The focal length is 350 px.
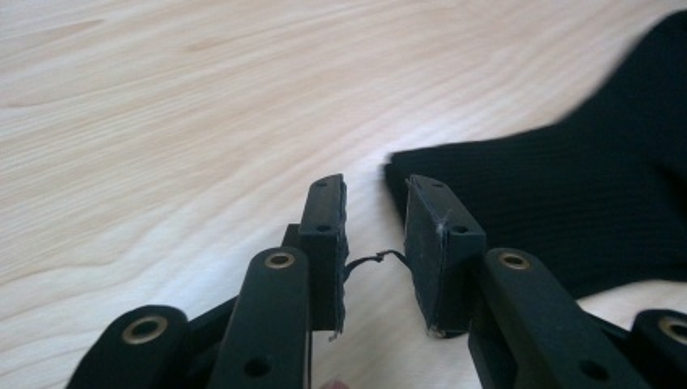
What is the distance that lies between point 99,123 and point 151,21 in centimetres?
8.4

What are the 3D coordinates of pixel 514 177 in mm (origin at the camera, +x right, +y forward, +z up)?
(76, 157, 8)

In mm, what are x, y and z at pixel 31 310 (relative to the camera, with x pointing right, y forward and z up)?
(-115, 128, -42)

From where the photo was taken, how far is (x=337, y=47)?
0.21 meters

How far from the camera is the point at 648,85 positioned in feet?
0.64

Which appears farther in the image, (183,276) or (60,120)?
(60,120)

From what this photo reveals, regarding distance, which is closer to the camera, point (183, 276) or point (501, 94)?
point (183, 276)

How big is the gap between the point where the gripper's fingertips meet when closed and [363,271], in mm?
34

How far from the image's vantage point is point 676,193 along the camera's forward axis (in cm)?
15.4

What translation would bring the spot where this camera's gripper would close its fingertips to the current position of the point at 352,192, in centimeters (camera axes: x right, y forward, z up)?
(-0.6, 4.4, 0.9)

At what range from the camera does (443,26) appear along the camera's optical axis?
0.22m

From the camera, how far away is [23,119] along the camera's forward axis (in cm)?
17.4

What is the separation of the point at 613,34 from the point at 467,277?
0.24 meters

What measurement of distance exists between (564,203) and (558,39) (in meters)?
0.13

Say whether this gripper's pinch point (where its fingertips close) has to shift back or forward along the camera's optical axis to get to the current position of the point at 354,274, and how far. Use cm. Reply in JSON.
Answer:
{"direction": "forward", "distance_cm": 2.5}

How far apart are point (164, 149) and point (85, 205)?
0.132 ft

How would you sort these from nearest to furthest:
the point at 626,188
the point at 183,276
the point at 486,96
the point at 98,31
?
the point at 183,276
the point at 626,188
the point at 486,96
the point at 98,31

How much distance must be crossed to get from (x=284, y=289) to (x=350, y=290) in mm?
75

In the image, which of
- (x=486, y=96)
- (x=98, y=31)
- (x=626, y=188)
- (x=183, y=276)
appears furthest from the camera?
(x=98, y=31)

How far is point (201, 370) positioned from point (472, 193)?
122 millimetres

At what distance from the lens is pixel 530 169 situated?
0.16m

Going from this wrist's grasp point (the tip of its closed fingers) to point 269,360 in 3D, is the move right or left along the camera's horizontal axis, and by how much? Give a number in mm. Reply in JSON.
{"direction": "left", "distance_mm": 20}

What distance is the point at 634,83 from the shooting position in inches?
7.71

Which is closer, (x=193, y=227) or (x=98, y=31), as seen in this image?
(x=193, y=227)

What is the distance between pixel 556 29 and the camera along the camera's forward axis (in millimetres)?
223

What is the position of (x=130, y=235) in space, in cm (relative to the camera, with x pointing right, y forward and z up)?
(-8.8, 14.4, -1.7)

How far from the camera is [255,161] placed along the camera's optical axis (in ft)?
0.54
